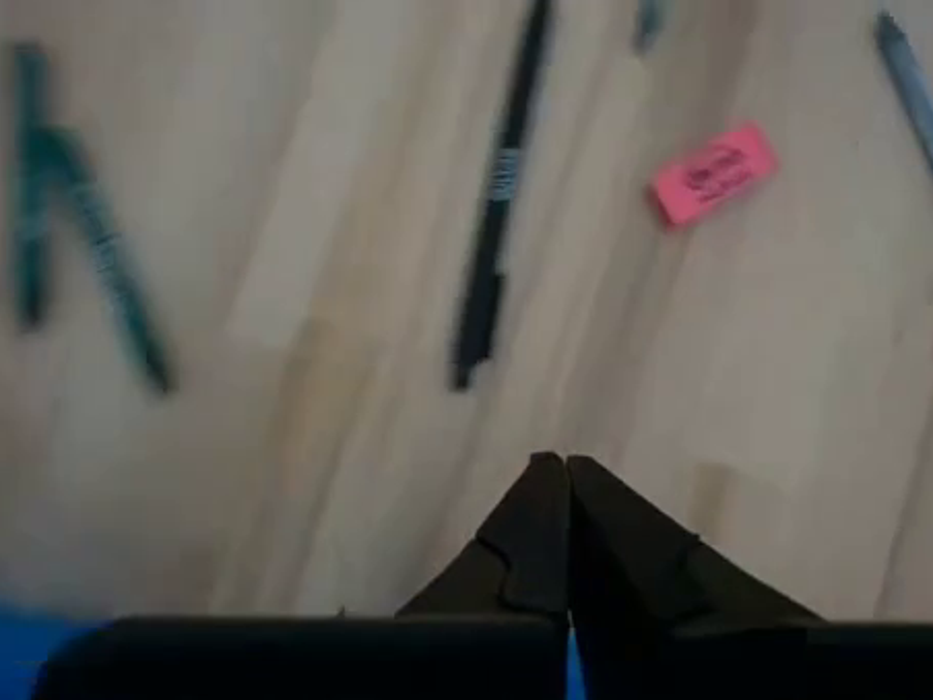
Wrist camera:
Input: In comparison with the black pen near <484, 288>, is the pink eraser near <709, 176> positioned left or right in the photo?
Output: Right.
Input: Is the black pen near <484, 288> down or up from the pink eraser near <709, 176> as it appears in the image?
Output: Down.
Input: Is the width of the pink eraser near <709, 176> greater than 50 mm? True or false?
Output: False.
